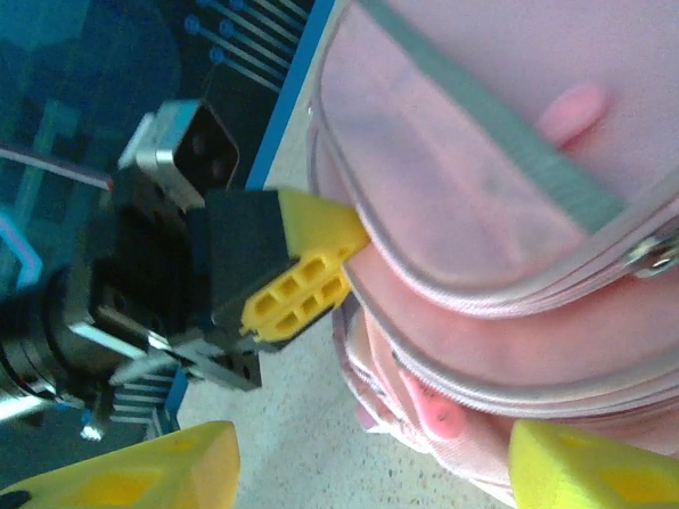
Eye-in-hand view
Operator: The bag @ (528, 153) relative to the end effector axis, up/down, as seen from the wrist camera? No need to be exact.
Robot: 5 centimeters up.
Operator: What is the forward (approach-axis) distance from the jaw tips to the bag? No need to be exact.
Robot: 7 centimeters.
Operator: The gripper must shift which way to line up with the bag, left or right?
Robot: Right.
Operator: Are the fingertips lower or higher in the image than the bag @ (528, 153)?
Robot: Lower.
